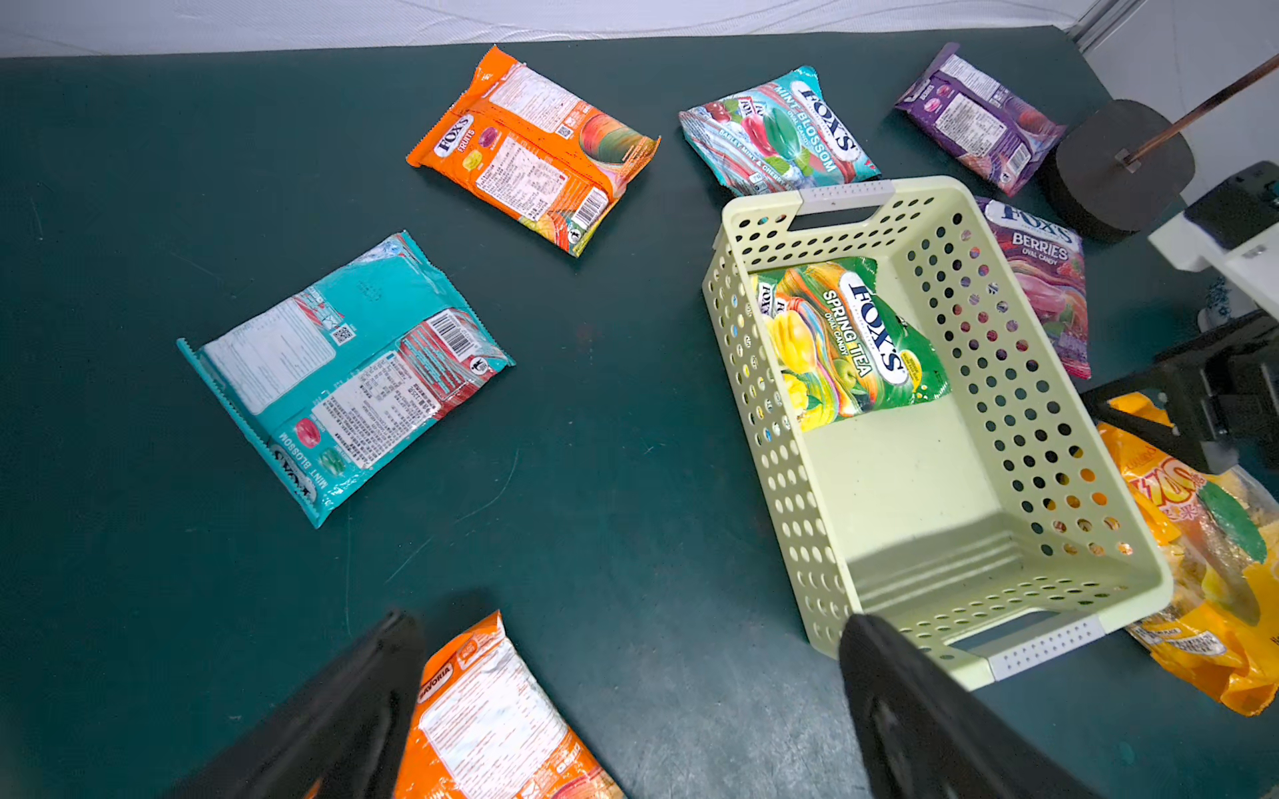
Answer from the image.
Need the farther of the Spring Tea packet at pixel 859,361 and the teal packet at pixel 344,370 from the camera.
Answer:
the Spring Tea packet
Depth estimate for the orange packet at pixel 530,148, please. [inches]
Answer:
14.3 inches
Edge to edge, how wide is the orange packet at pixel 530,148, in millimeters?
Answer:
162 millimeters
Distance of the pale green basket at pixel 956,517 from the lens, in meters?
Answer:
0.339 meters
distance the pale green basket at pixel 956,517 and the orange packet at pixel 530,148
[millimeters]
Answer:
429 millimeters
